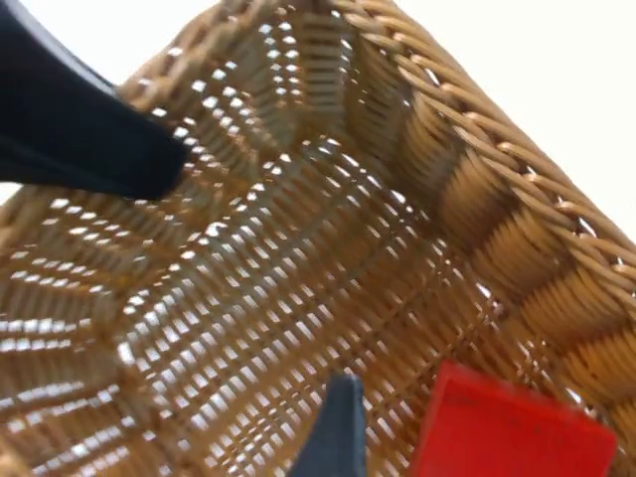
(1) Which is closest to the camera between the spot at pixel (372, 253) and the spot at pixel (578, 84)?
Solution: spot at pixel (372, 253)
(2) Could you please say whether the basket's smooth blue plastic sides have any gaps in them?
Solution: The basket's sides are actually woven and brown rather than smooth blue plastic, and they do have gaps.
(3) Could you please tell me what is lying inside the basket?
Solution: A red block-like object
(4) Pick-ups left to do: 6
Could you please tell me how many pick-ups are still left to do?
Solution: There are 6 pick-ups left to do.
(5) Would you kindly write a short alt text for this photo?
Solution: A close-up view into a woven brown basket holding a red block-like object, with dark gripper fingers in view.
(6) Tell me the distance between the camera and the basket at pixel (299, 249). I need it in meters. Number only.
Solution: 0.313
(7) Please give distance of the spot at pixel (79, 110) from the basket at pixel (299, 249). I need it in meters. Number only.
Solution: 0.154
